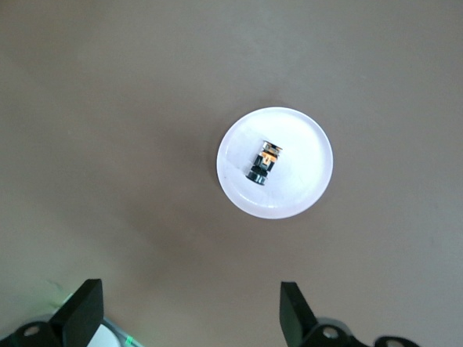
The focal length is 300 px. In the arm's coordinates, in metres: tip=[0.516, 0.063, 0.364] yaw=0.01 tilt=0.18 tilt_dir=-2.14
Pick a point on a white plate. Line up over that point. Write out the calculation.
White plate: pixel (298, 178)
Going straight down, the gripper lands at: (226, 157)
Error right in the image ≈ 0.121 m
Error up in the image ≈ -0.036 m
Image right, in the arm's axes = (cos(yaw), sin(yaw)) = (cos(0.01), sin(0.01)) = (1.000, 0.010)
Image up, in the arm's axes = (-sin(yaw), cos(yaw)) = (-0.010, 1.000)
Move = error right * image right + error up * image up = 0.121 * (1.000, 0.010) + (-0.036) * (-0.010, 1.000) = (0.121, -0.035) m
New position = tip + move = (0.516, 0.063) + (0.121, -0.035) = (0.637, 0.028) m
Length of the move = sqrt(0.121^2 + (-0.035)^2) = 0.126 m
Lined up before moving (within 0.02 m)? 0.126 >= 0.02, so no
